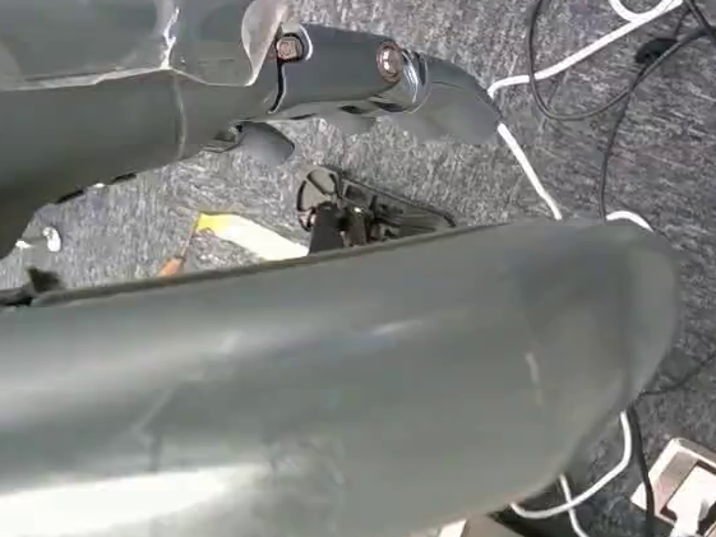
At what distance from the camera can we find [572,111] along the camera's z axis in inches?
23.58

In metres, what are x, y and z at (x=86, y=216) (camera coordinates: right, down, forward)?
(-0.516, -0.099, 1.039)

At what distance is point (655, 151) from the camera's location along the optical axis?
57.5 centimetres

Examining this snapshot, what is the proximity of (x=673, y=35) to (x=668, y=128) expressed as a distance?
88 millimetres

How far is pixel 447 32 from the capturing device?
636 mm

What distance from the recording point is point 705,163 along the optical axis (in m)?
0.558

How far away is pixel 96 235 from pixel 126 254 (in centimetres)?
8.3

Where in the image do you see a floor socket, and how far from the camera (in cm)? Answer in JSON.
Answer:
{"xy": [708, 498], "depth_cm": 65.2}

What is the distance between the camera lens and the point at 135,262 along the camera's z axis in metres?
1.015

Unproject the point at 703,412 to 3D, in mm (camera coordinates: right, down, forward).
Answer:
(393, 164, 631)

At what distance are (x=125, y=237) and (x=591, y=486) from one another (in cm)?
85.4

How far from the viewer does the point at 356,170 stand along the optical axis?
744 mm

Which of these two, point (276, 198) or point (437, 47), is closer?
point (437, 47)

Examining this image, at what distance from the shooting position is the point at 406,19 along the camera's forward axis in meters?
0.653

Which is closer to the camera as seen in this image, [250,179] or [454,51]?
[454,51]

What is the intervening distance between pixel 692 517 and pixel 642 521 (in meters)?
0.061

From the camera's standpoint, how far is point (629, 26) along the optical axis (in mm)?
550
